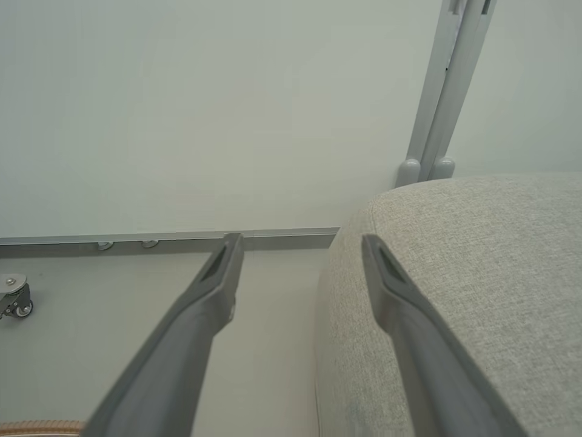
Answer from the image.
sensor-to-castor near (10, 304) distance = 0.519m
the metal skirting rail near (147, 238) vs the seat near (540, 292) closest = the seat
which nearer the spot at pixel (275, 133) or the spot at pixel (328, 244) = the spot at pixel (275, 133)
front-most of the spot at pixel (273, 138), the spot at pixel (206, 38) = the spot at pixel (206, 38)
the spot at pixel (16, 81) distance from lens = 0.433m
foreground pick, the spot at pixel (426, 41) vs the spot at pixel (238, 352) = the spot at pixel (426, 41)
